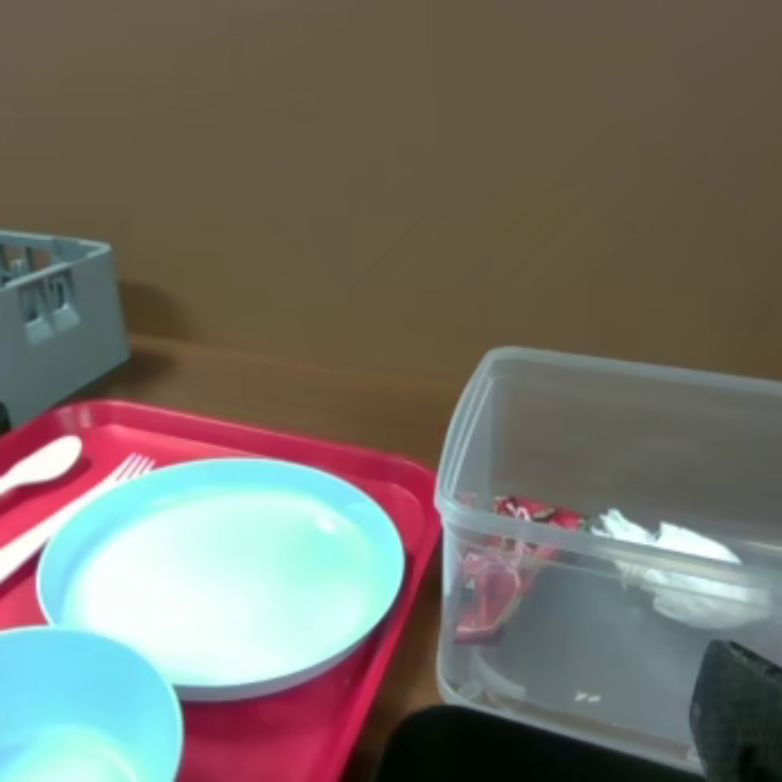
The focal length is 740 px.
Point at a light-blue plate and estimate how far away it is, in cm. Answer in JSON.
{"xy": [224, 563], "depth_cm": 39.6}
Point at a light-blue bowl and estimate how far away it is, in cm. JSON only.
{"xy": [84, 742], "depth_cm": 28.4}
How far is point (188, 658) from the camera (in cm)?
33.3
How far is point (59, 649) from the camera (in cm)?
28.4
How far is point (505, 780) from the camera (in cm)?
26.6
